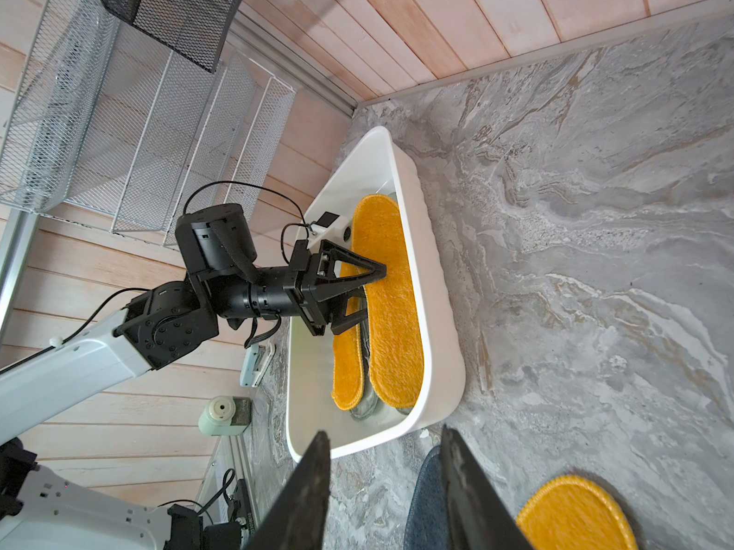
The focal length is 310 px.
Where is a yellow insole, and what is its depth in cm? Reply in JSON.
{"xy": [571, 519], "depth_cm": 19.7}
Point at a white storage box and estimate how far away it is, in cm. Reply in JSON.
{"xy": [376, 169], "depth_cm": 45.0}
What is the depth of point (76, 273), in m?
0.563
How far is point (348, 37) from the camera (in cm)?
50.1
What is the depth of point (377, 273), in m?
0.316
